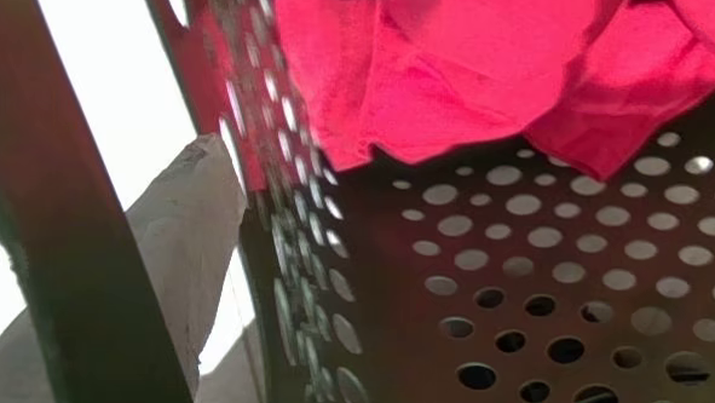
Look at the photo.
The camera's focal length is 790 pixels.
What is the depth value of pixel (705,104)? [metres] A rough figure will do. Answer in JSON.
Answer:
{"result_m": 0.37}
What is the depth value of pixel (582,57)? [metres] A rough figure will do. Answer in JSON.
Answer:
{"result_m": 0.33}
What is the depth value of pixel (538,358)? [metres] A rough figure will do. Answer in JSON.
Answer:
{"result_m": 0.30}
What is the depth value of pixel (165,139)? [metres] A rough figure will do. Answer in JSON.
Answer:
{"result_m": 0.43}
